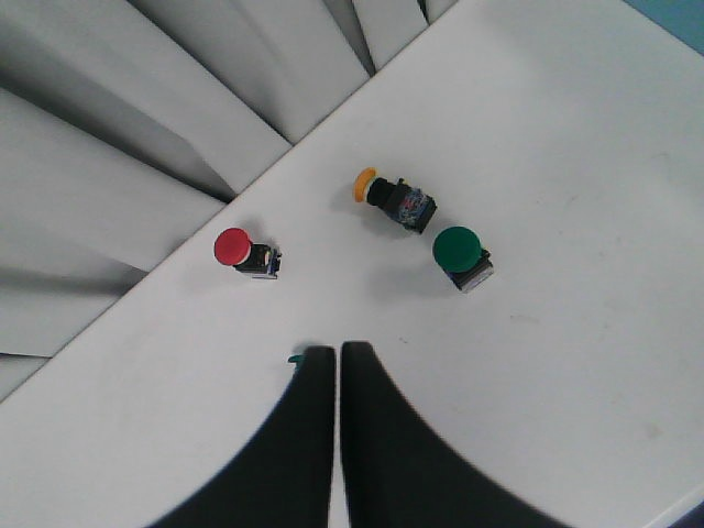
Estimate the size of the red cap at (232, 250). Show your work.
Actual span: about 3.7 cm
Edge pixels: (232, 228), (232, 265)
Span in pixels = 265 - 228 = 37 px
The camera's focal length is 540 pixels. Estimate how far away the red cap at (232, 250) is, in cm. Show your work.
Distance from the camera = focal length * actual span / span in pixels = 540 * 3.7 / 37 = 54.0 cm
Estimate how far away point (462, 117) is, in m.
0.556
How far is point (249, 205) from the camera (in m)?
0.621
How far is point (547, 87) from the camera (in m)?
0.532
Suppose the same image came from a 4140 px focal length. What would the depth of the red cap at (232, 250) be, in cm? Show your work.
Distance from the camera = focal length * actual span / span in pixels = 4140 * 3.7 / 37 = 414.0 cm
